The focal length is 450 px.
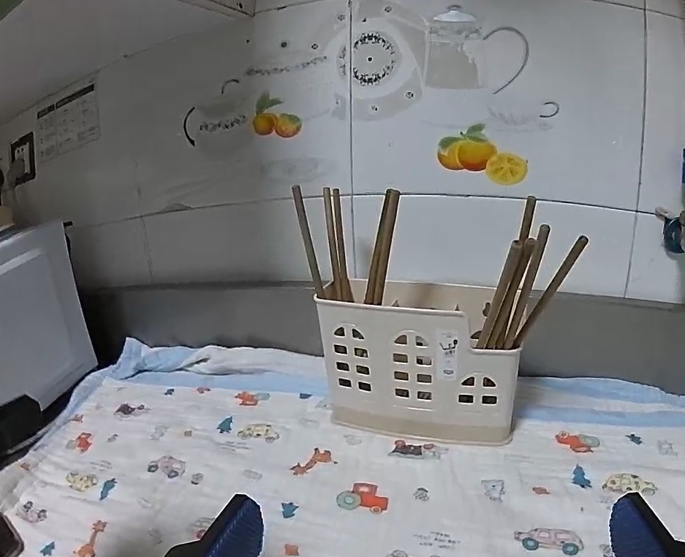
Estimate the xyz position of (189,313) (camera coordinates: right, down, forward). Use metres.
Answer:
(-0.221, 0.041, 0.623)

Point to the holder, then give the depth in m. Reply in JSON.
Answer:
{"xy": [419, 374], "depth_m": 0.405}

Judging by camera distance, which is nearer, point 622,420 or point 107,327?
point 622,420

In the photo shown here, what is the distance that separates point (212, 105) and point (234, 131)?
52mm

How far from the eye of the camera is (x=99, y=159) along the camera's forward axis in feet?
2.063

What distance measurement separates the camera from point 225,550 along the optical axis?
8.5cm

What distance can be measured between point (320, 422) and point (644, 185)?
455 millimetres

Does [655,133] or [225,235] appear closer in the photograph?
[655,133]

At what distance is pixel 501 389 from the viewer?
0.386m

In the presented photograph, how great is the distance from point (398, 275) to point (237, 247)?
22.2cm

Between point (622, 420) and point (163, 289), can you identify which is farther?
point (163, 289)

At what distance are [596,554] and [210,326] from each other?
0.544 metres

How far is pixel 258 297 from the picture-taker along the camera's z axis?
58.1 centimetres

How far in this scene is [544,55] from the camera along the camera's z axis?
0.420 m

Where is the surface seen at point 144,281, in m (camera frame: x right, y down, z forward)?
(-0.316, -0.009, 0.671)

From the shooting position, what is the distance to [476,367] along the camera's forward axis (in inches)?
15.16

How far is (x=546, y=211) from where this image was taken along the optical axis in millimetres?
470

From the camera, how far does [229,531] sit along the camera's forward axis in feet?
0.293
